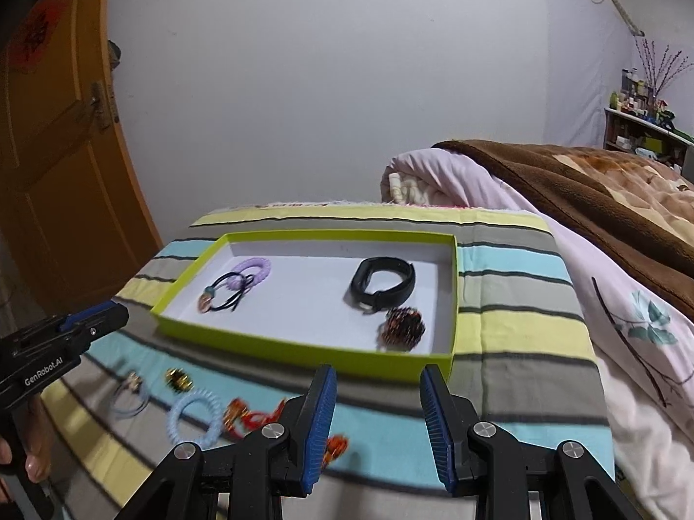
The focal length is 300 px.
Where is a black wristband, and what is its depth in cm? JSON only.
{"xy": [384, 299], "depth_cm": 25.1}
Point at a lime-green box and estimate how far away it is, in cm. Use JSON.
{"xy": [300, 308], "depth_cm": 27.0}
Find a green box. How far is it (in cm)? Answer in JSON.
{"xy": [384, 365], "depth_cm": 19.3}
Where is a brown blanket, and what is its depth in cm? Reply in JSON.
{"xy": [631, 244], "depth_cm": 39.5}
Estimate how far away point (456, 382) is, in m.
0.20
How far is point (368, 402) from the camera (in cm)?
19.5
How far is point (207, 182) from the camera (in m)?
1.12
